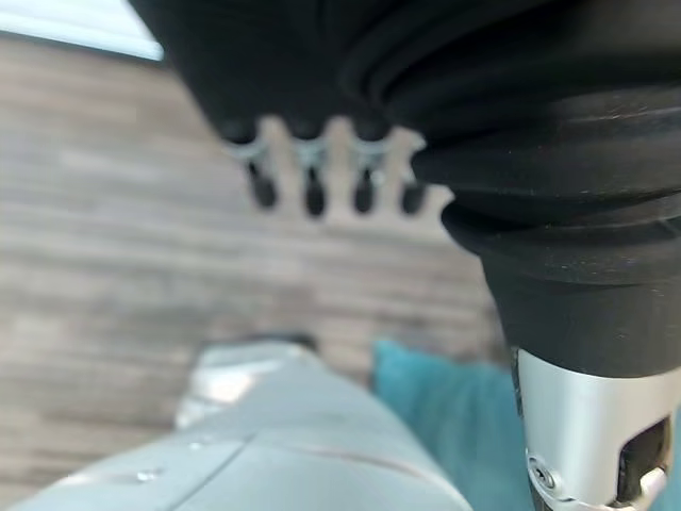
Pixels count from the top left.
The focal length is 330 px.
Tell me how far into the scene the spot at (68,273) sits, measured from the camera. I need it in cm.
55.8 cm.
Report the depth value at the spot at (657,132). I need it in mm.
49 mm.
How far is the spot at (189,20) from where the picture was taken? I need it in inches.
3.3 in.
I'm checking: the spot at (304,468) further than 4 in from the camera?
Yes.
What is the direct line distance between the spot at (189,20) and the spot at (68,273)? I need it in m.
0.641 m.
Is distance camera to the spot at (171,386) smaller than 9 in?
No.
